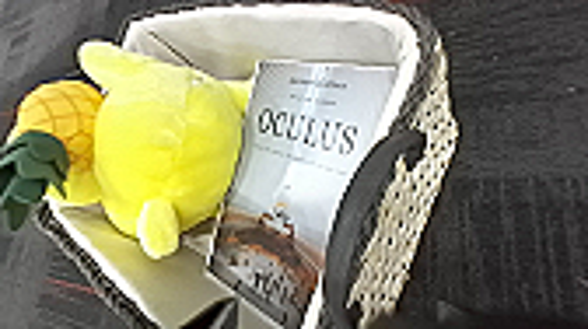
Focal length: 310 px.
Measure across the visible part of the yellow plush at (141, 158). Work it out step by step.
Physical size ~ 18.4 cm
Endpoints: (121, 230), (169, 65)
Apparent size = sqrt((169 - 121)**2 + (230 - 65)**2) = 172 px
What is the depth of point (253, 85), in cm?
34.9
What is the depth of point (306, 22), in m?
0.257
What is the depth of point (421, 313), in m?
0.302
